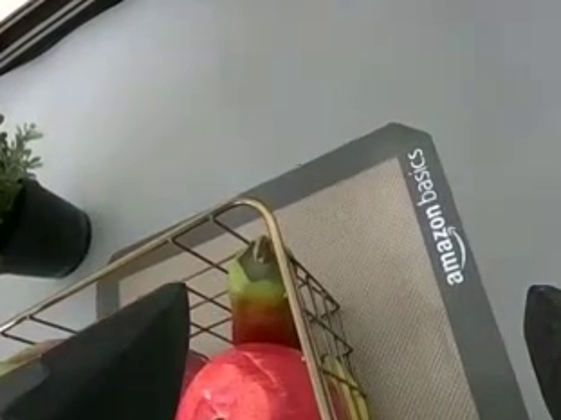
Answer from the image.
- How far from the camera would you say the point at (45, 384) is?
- 68 millimetres
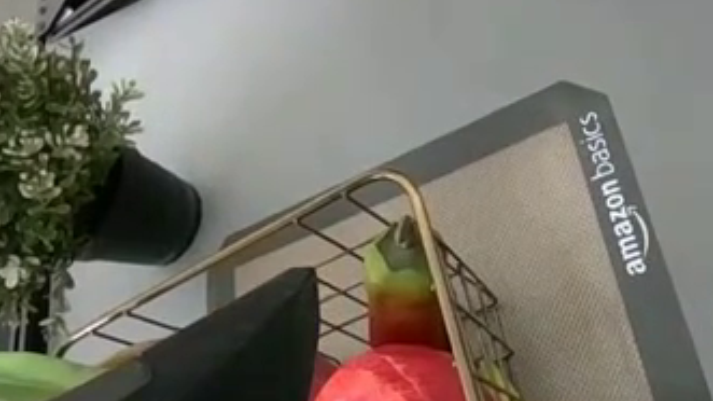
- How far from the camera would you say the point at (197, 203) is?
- 524 millimetres
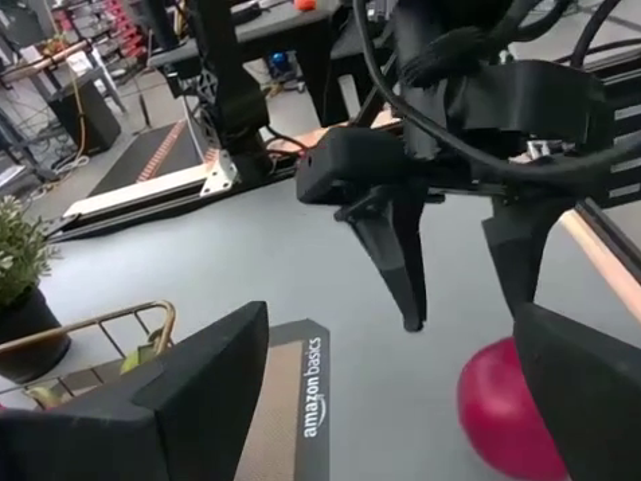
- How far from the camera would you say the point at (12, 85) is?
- 3776 millimetres
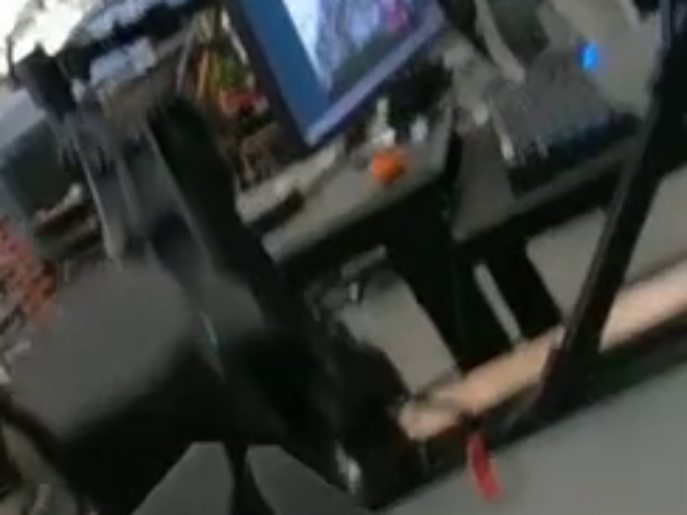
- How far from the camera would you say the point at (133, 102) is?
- 479 millimetres
